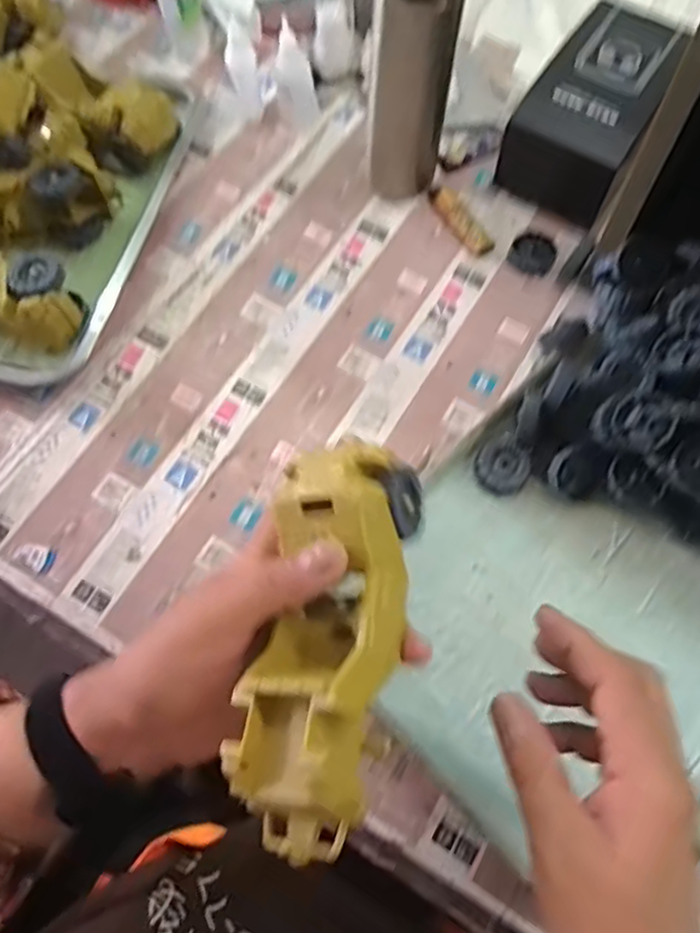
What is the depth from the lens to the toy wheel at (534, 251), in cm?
58.1
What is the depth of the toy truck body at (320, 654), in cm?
29.6
